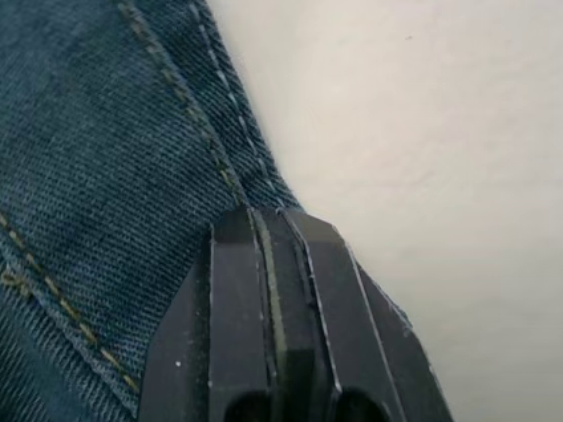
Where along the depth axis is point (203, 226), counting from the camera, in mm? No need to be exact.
91
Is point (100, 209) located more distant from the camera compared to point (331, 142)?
no
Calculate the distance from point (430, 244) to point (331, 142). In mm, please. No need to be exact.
28
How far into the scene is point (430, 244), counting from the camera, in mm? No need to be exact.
105
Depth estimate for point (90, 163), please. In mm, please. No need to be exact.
88
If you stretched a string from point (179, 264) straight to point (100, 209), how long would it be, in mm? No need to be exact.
16
